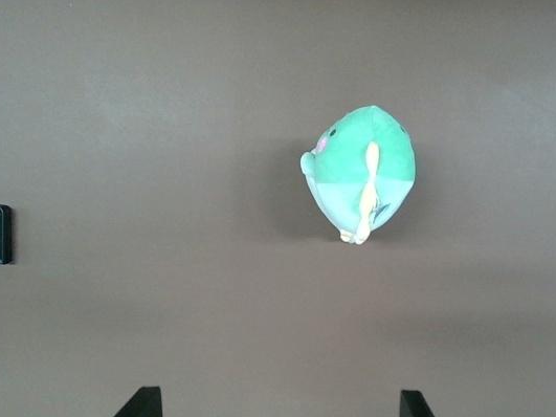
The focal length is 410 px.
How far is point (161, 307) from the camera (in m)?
0.60
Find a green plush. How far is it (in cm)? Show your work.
Position in the image: (358, 169)
Endpoints: (320, 208), (405, 131)
Size in pixels = sqrt((405 - 320)^2 + (208 - 131)^2) = 115 px
Real size: about 11.4 cm
Distance from the camera = focal length * real size / size in pixels = 410 * 11.4 / 115 = 40.6 cm
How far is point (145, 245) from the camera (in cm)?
58.1
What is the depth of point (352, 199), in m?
0.39
